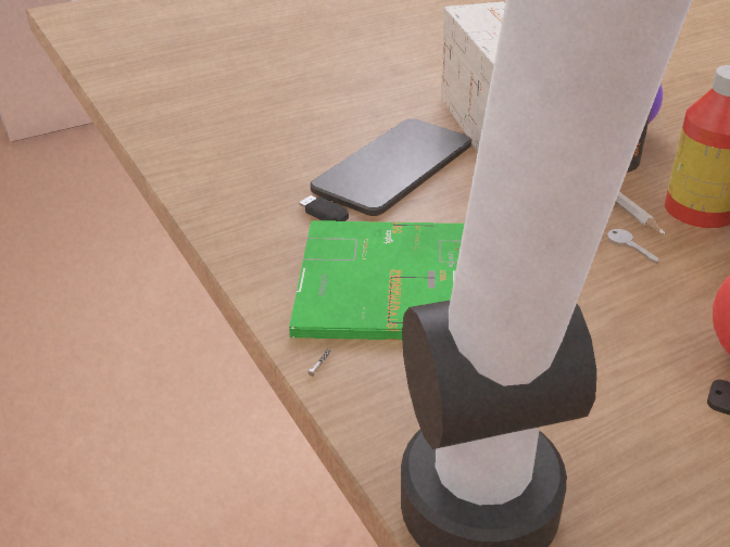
Input: The plug at (x=324, y=210) is how far from the camera? (in centimetres) Digits only.
Output: 66.2
Input: How much distance separates the camera from the phone at (x=390, y=166)? (in centimetres) Digits only.
Output: 71.7
Input: Depth order question: does the surface at (x=440, y=512) come after the bottle at (x=716, y=151) going away from the camera? Return a boolean.
Output: false
